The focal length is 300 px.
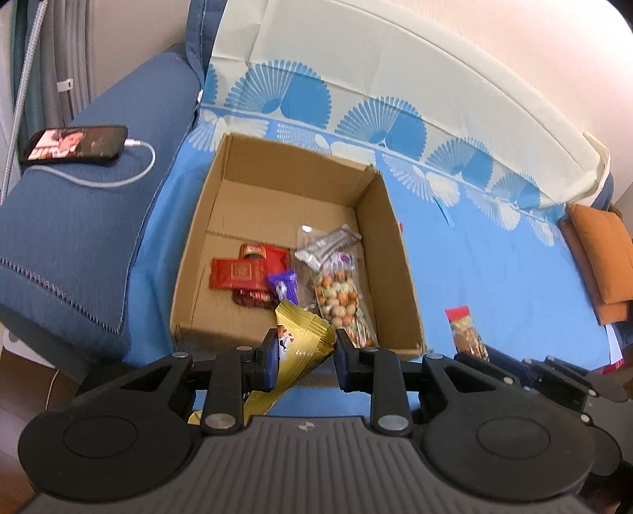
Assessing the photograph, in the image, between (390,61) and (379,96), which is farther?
(379,96)

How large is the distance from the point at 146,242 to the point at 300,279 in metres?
0.253

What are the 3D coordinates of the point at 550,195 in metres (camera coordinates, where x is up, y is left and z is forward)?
(0.279, -0.983, 0.874)

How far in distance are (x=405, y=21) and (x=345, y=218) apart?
54.2cm

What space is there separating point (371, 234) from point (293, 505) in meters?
0.481

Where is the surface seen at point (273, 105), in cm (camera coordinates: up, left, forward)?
(39.5, 8.9, 65.6)

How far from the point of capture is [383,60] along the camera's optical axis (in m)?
0.589

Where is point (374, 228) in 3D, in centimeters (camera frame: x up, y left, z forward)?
(6.0, -11.1, 48.8)

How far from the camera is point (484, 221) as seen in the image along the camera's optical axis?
76.1 cm

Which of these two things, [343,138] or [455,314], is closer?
[455,314]

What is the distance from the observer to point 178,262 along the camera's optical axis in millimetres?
412

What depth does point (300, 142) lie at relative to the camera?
694mm

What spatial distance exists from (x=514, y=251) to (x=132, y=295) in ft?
3.099

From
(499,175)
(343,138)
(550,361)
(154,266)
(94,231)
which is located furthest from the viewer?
(499,175)

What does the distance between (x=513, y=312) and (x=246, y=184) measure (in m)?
0.669

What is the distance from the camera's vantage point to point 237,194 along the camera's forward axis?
49.7 cm

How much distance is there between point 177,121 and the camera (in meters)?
0.477

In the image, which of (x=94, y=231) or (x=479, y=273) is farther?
(x=479, y=273)

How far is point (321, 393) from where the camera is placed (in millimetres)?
373

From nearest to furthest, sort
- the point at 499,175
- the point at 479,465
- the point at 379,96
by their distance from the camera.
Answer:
the point at 479,465, the point at 379,96, the point at 499,175

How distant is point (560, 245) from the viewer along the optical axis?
895mm

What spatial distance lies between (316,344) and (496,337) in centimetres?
56.8

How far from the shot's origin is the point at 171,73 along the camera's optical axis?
0.488 metres
